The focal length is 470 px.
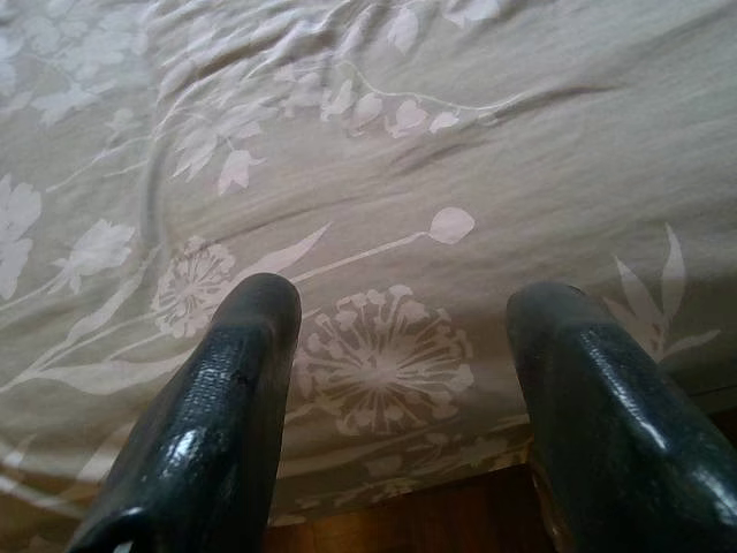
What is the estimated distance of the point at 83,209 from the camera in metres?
0.310

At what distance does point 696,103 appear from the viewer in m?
0.221

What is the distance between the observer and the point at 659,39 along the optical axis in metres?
0.239

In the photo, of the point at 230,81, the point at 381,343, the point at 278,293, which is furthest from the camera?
the point at 230,81

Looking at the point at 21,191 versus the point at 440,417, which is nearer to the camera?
the point at 440,417

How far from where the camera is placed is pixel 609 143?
0.225 metres

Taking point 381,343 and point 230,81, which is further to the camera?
point 230,81

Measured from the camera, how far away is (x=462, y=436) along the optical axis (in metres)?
0.261

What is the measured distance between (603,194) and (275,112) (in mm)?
201

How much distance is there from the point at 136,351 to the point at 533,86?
0.264 metres

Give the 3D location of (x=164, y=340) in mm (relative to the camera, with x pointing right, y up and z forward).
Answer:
(-115, -35, 257)

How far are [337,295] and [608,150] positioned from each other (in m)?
0.152

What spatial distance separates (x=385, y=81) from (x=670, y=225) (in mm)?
176

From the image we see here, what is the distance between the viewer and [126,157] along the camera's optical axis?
1.047ft

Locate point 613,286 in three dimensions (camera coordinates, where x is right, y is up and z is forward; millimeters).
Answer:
(112, -4, 211)

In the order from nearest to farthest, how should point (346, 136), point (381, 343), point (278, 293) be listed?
point (278, 293) < point (381, 343) < point (346, 136)

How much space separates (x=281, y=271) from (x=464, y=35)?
0.180 m

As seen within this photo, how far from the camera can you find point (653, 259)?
0.682 ft

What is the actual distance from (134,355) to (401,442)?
0.157 meters

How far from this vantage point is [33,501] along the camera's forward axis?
26.1 cm

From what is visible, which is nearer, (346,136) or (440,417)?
(440,417)

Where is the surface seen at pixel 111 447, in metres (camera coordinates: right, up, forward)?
(-0.143, -0.094, 0.254)

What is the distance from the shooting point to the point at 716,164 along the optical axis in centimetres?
20.8
